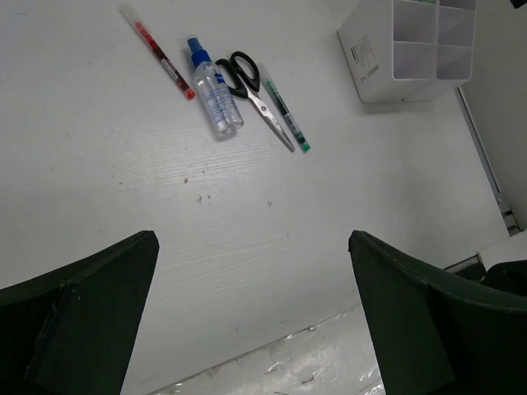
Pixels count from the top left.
Say the robot moves its gripper 45 centimetres forward in the direction it's pointing. Would the fingertips end up short of where they'd be level with the black-handled scissors? True or false? -> false
Across the image, toward the red pen at (128,12), which way does the bottle need to go? Left or right? -> left
Seen from the wrist camera, is moving the green pen at (269,85) toward the red pen at (128,12) a move to the right or to the left? -> left
which way does the black-handled scissors need to move to get to the red pen at (128,12)? left or right? -> left
